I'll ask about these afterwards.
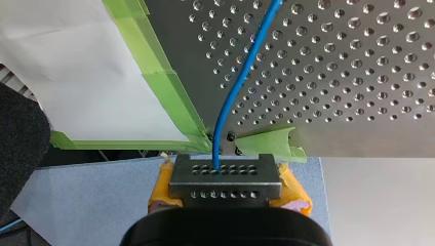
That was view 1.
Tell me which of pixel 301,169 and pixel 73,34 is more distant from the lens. pixel 301,169
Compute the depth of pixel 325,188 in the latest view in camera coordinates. approximately 487 millimetres
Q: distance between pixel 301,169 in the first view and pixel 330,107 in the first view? approximately 146 millimetres
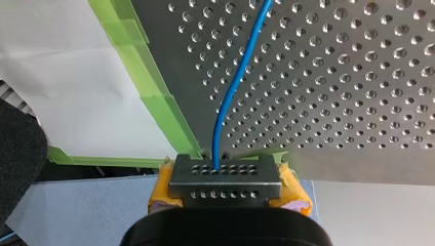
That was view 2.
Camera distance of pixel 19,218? approximately 609 millimetres
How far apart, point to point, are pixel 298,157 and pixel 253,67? approximately 134 millimetres
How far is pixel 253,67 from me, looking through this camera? approximately 290 millimetres
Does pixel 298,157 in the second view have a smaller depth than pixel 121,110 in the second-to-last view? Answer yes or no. yes
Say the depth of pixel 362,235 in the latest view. approximately 510 millimetres
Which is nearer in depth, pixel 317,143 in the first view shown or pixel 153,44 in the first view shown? pixel 153,44 in the first view shown
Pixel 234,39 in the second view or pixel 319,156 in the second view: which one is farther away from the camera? pixel 319,156 in the second view
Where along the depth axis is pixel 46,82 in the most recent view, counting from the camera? approximately 415 millimetres
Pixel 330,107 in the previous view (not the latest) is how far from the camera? approximately 316 millimetres
